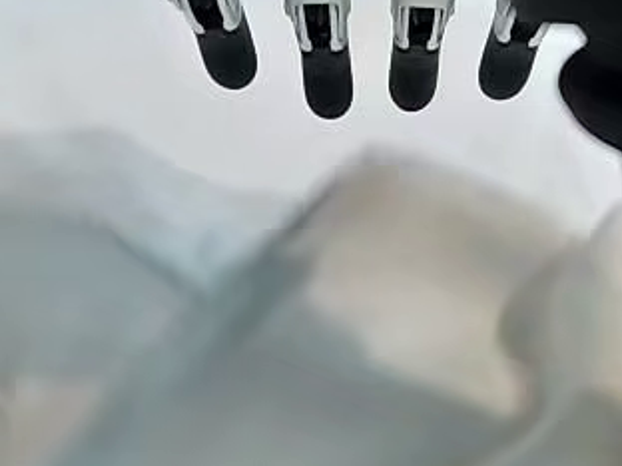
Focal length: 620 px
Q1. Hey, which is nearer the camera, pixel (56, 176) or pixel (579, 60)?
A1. Between pixel (56, 176) and pixel (579, 60), the one more in the foreground is pixel (579, 60).

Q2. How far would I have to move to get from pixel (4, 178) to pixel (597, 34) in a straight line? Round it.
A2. The straight-line distance between pixel (4, 178) and pixel (597, 34) is 24 cm.

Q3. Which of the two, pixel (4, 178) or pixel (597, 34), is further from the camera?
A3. Between pixel (4, 178) and pixel (597, 34), the greater distance from the camera belongs to pixel (4, 178).

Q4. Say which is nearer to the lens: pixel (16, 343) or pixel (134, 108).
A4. In the comparison between pixel (16, 343) and pixel (134, 108), the closer to the camera is pixel (16, 343).

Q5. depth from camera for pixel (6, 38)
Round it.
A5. From where the picture was taken, pixel (6, 38) is about 29 cm away.

